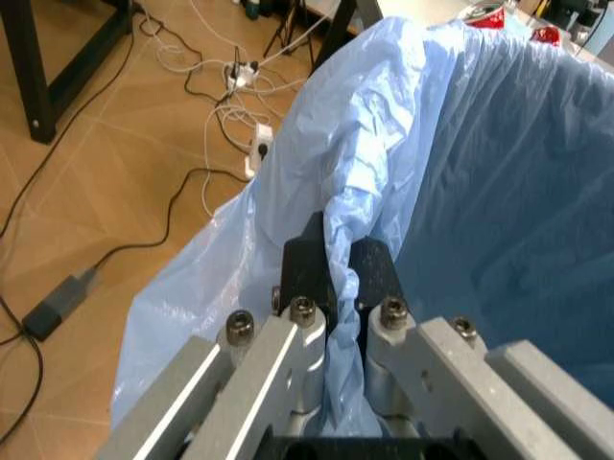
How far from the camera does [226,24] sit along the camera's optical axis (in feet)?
6.21

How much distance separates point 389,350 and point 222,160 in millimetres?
1254

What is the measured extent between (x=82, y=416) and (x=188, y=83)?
1.12 metres

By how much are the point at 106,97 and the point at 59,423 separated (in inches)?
36.52

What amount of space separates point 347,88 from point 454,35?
2.47 inches

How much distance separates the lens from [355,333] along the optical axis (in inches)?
3.70

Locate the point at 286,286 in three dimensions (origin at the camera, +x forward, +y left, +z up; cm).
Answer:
(10.2, 0.6, -1.4)

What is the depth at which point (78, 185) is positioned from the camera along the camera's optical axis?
3.184 feet

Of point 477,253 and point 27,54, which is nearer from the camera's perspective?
point 477,253

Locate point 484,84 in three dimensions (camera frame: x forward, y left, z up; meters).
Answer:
(0.163, -0.094, 0.058)

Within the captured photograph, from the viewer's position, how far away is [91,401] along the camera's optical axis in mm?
704

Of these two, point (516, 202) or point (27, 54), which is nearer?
point (516, 202)

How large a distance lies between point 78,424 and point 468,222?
833 millimetres

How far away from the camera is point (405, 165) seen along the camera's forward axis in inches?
5.31

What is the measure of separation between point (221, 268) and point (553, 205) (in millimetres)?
195

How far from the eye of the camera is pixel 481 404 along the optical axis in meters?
0.06

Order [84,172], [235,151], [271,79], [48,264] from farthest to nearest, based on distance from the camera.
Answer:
[271,79] > [235,151] > [84,172] > [48,264]

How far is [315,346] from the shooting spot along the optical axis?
90 mm

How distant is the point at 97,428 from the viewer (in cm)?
68.2

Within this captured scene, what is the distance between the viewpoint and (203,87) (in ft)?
4.83

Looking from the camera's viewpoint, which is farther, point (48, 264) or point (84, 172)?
point (84, 172)

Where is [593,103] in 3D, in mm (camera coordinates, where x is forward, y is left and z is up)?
(161, -150, 49)

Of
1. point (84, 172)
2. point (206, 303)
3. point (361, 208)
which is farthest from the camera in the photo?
point (84, 172)
